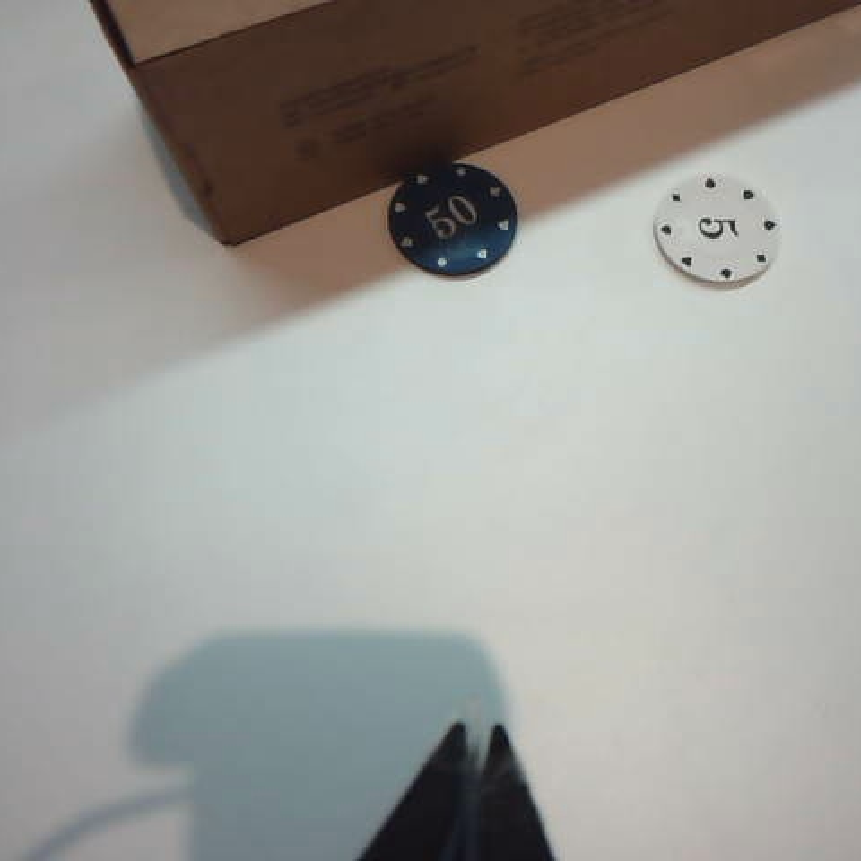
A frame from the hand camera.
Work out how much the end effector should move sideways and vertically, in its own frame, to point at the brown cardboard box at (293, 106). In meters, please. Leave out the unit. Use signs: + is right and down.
-0.057, -0.052
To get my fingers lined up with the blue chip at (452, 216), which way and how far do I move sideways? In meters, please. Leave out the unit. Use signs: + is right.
-0.022
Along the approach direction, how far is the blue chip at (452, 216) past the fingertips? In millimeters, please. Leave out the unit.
179
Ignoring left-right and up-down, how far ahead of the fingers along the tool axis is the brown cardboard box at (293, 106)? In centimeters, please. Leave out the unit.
15.2
